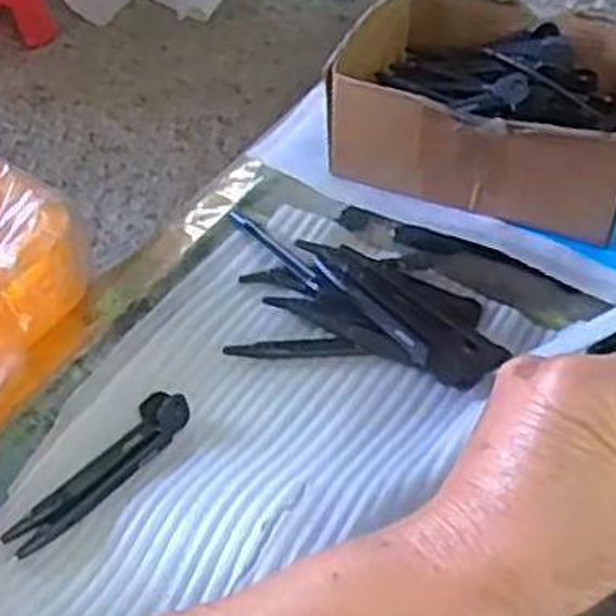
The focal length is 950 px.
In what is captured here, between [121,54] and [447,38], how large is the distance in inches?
38.97

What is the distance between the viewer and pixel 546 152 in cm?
46.7

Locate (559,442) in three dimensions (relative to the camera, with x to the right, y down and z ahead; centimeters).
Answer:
(7.0, 3.7, 27.7)

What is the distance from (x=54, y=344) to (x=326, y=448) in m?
0.154

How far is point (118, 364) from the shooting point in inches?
17.65

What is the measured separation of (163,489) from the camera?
412mm

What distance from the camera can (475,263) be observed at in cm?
50.2

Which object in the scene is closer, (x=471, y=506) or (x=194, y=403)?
(x=471, y=506)

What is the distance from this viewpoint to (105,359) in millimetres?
451

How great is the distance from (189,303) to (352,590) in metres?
0.237

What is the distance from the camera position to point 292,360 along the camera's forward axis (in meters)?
0.465

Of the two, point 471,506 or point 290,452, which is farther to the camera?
point 290,452

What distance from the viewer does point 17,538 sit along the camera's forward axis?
38.7 centimetres

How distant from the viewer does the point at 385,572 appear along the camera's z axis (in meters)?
0.274

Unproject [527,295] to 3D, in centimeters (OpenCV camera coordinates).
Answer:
(11.0, -0.7, 49.7)

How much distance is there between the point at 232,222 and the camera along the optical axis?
1.714ft

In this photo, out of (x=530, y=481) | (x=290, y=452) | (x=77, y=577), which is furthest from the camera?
(x=290, y=452)

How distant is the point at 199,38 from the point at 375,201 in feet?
3.480

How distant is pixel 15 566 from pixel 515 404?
0.210 meters

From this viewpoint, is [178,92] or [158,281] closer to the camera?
[158,281]

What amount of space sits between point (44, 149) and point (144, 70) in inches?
8.96

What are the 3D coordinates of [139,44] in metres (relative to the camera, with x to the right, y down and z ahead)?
(-0.266, -0.416, 1.467)

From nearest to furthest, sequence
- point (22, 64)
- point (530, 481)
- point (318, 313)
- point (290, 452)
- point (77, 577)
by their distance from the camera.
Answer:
point (530, 481) < point (77, 577) < point (290, 452) < point (318, 313) < point (22, 64)
